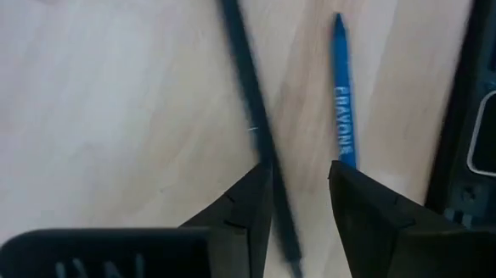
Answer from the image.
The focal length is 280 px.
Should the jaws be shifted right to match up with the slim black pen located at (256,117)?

No.

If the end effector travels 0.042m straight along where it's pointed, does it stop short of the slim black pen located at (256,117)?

No.

